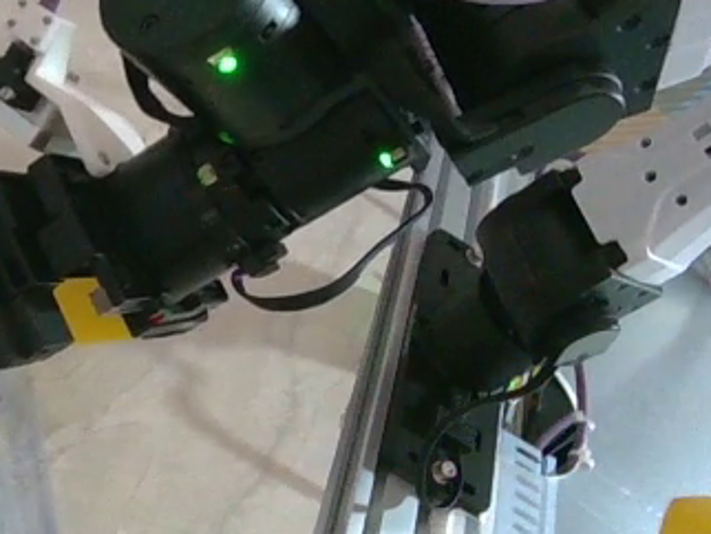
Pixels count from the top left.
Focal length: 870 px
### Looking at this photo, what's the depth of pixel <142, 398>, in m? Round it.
Pixel <142, 398> sits about 0.43 meters away.

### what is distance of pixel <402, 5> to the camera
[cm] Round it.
Estimated at 25 centimeters.

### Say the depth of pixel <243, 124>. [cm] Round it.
About 25 centimeters.

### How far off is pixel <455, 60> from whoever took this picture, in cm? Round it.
Pixel <455, 60> sits about 27 centimeters away.

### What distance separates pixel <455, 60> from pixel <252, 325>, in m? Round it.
Estimated: 0.26 meters.

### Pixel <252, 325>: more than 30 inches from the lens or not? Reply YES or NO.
NO

